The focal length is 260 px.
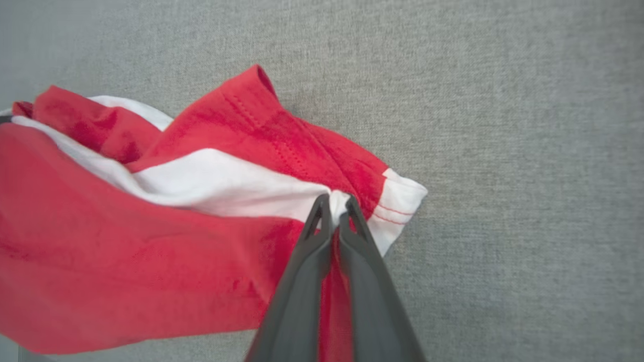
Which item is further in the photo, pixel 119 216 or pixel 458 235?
pixel 119 216

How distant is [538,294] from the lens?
10.2cm

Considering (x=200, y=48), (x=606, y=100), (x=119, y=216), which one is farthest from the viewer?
(x=200, y=48)

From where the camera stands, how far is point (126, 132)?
0.479ft

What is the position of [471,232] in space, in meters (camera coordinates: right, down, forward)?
(0.064, 0.022, 0.109)

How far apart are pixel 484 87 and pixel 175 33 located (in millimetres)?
182

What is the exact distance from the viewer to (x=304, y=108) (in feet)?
0.44

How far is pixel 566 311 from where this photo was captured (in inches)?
3.92

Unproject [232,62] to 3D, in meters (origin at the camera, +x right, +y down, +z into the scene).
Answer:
(-0.051, -0.068, 0.148)

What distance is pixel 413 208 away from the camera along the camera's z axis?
0.11 meters

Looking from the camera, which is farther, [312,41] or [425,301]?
[312,41]

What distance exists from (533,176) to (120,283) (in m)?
0.21

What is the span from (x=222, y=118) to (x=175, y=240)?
2.61 inches

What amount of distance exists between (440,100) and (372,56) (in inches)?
1.53

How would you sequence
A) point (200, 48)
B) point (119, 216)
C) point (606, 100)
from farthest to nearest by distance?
point (200, 48)
point (119, 216)
point (606, 100)

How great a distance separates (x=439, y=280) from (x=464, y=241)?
2.0 centimetres

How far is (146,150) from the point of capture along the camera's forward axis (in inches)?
5.66

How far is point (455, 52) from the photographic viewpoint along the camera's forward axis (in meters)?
0.12

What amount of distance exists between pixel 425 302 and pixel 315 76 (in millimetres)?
120

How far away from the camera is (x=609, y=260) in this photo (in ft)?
0.31

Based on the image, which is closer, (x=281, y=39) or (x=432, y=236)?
(x=432, y=236)

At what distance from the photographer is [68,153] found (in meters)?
0.13

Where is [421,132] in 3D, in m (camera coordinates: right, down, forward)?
(0.045, -0.022, 0.117)
